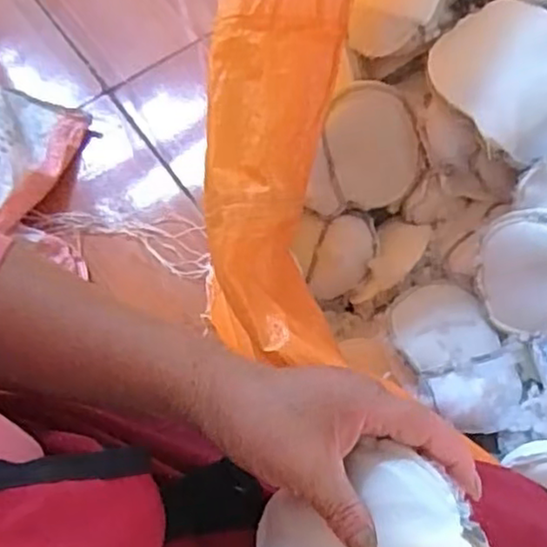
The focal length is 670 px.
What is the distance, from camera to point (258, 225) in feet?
2.028

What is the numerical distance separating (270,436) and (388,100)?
0.562 m

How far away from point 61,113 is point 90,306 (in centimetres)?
77.9

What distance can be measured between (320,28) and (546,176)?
10.49 inches

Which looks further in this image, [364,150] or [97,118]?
[97,118]

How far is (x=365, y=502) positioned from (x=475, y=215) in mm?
545

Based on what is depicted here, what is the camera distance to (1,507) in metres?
0.231

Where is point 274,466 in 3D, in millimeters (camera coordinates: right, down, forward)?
(0, 96, 327)

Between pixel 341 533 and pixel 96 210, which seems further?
pixel 96 210

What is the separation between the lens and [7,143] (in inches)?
38.77

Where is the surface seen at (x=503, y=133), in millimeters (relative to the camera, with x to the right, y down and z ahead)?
(239, -144, 693)

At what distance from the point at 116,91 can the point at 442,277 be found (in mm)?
606

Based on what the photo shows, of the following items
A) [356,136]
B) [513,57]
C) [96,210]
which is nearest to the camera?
[513,57]

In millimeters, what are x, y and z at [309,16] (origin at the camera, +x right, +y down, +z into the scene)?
(35, -220, 624)

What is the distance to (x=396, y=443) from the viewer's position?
1.144 feet

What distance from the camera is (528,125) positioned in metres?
0.685

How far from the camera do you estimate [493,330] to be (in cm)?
73.4

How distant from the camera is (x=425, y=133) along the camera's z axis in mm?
771

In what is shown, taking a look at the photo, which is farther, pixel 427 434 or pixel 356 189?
pixel 356 189

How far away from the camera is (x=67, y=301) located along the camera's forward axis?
363 millimetres

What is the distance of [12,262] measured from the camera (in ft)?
1.233

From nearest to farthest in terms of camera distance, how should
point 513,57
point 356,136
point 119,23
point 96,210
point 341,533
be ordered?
point 341,533
point 513,57
point 356,136
point 96,210
point 119,23

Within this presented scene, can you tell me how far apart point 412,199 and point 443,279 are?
0.365ft
